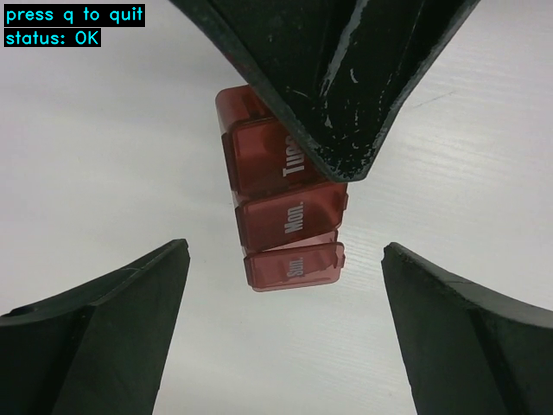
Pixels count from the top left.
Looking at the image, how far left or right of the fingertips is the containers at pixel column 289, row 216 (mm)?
2 mm right.
